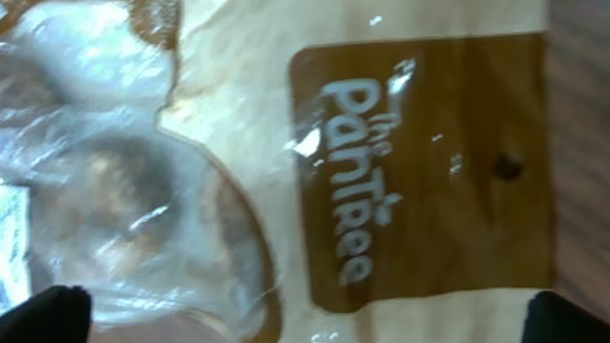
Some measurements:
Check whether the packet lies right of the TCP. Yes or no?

No

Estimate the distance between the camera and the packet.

Roughly 15.2cm

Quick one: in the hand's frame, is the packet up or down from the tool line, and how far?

Up: 0.5cm

